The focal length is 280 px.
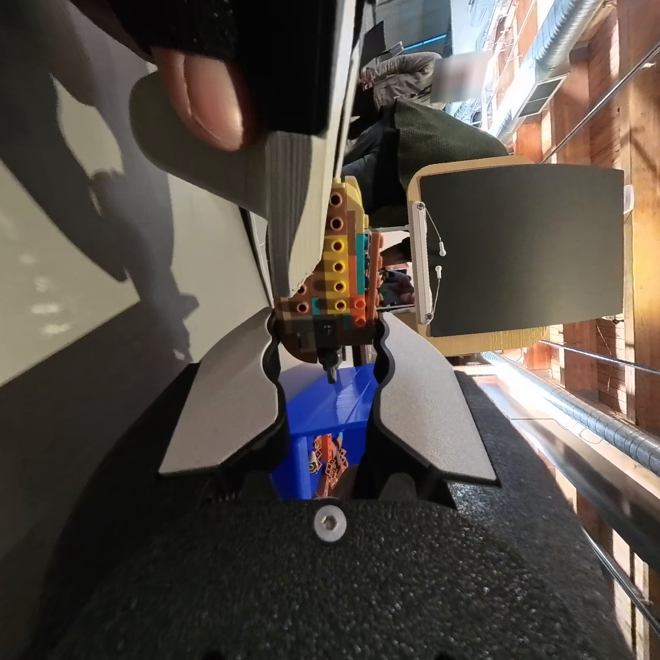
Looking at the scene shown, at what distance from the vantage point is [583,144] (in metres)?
3.57

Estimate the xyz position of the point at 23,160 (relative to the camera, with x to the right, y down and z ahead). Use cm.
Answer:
(-10.3, -5.7, 9.3)

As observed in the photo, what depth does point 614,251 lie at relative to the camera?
55.2 cm

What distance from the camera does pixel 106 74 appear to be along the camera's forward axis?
0.12 meters

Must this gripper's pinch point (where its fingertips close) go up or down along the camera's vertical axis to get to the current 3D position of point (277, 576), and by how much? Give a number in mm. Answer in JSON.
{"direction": "down", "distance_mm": 47}

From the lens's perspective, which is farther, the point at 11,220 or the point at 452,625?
the point at 11,220

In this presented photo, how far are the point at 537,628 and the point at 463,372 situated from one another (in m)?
0.06

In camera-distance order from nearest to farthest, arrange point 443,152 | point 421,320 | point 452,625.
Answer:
point 452,625, point 421,320, point 443,152

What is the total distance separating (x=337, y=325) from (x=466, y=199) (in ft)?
1.62

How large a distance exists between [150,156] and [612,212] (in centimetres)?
78.3

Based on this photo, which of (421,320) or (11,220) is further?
(421,320)

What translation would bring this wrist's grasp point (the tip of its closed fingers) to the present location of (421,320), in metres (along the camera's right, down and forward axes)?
(0.166, -0.009, 0.354)

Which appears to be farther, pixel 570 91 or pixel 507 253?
pixel 570 91

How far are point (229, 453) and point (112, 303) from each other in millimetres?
96

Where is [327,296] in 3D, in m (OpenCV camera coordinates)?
(-0.001, -0.014, 0.114)

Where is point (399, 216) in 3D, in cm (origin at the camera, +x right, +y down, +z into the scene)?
(26.0, -42.2, 103.0)

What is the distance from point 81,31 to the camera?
4.50 inches

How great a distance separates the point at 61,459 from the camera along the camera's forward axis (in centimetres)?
9.7

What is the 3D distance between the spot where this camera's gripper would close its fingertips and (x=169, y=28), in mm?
108

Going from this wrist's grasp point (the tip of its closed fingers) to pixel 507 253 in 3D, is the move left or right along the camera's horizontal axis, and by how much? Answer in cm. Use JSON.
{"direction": "right", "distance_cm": 32.0}

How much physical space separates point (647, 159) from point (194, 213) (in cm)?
414.1

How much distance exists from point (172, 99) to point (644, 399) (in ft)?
13.81

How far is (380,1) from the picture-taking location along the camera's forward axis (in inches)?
172.71

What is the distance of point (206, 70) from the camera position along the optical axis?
0.199ft

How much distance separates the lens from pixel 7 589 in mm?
82

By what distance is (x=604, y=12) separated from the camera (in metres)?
3.04

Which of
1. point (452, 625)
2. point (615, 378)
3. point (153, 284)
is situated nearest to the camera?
point (452, 625)
